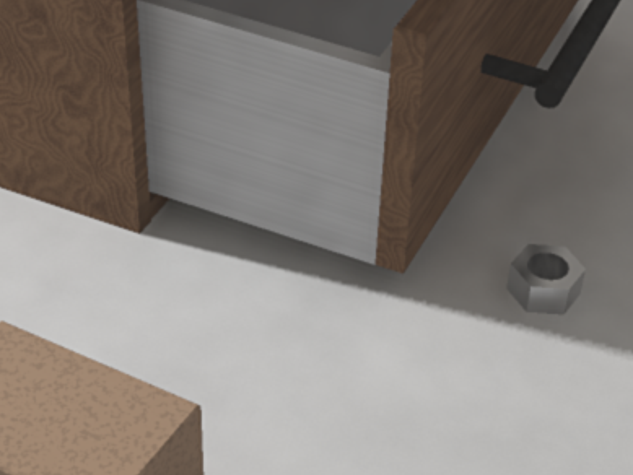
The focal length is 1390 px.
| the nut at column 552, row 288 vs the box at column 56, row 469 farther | The nut. |
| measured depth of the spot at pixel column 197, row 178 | 55.9 cm. |
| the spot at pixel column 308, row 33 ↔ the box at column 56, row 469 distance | 31.7 cm. |
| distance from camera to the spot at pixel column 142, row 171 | 55.4 cm. |
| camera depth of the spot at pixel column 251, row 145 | 53.6 cm. |
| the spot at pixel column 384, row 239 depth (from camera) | 53.2 cm. |
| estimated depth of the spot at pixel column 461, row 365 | 51.7 cm. |
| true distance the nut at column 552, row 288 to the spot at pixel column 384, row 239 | 6.7 cm. |
